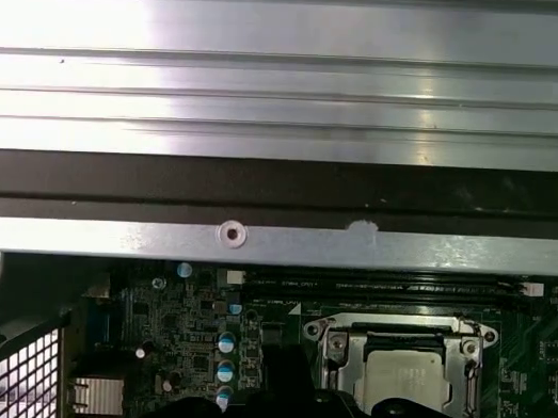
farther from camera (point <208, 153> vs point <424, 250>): Point <208, 153>.
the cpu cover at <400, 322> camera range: 22.5 centimeters.
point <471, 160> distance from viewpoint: 26.0 centimeters.
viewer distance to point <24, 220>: 7.3 centimeters.
